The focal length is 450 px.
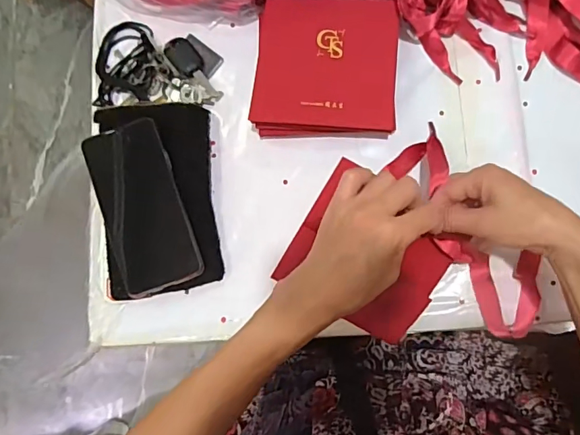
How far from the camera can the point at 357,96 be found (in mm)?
436

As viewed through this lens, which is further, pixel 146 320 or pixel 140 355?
pixel 140 355

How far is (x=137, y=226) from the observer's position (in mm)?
471

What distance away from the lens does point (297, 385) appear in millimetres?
517

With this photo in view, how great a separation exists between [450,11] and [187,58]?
0.278 metres

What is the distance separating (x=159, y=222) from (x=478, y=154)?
0.329m

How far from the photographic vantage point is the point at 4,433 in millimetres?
1381

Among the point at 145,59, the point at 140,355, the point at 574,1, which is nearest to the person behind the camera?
the point at 574,1

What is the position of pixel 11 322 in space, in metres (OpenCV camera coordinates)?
(-0.348, 0.134, 0.625)

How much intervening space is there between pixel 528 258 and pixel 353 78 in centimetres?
24.6

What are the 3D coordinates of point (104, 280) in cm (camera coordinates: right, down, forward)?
(-18.5, 6.4, 48.7)

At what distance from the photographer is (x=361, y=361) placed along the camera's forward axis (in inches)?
20.35

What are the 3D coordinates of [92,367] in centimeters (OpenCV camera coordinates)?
(-53.7, 41.7, 133.3)

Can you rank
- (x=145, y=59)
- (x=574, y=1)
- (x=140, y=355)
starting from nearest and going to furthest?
1. (x=574, y=1)
2. (x=145, y=59)
3. (x=140, y=355)

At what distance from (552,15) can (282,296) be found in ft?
1.300

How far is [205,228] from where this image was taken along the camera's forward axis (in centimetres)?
46.9

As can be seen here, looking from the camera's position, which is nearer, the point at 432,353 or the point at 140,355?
the point at 432,353

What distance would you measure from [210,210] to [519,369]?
15.44 inches

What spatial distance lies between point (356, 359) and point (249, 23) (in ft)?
1.308

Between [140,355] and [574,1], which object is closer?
[574,1]

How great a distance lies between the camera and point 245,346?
0.341m

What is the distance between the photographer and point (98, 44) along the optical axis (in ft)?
1.743

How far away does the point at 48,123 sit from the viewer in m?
1.446
